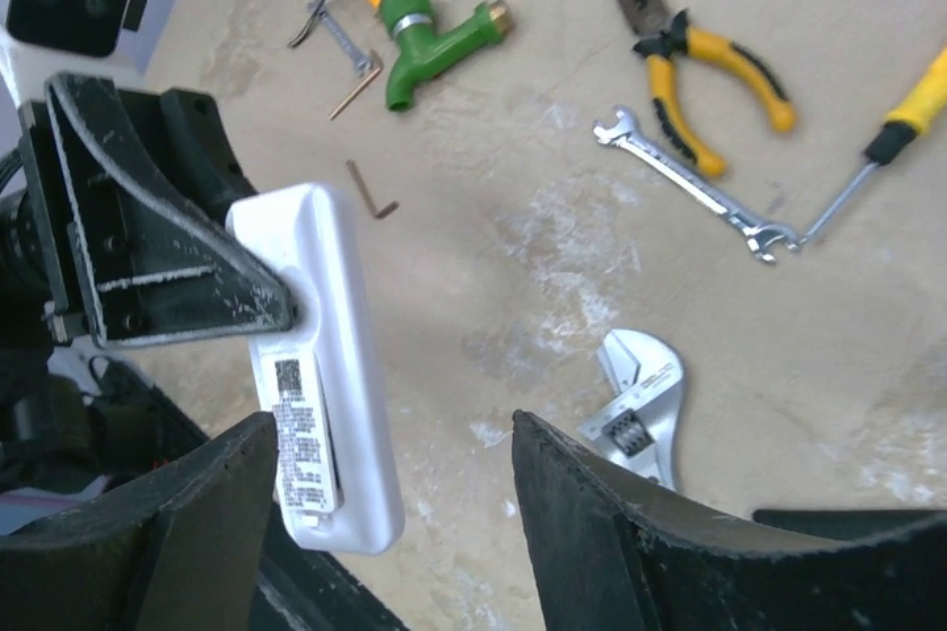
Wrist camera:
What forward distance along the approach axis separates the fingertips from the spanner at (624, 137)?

0.236 m

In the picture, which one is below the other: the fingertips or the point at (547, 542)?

the point at (547, 542)

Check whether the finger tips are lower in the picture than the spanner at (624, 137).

yes

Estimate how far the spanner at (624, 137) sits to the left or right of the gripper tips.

0.139 m to the right

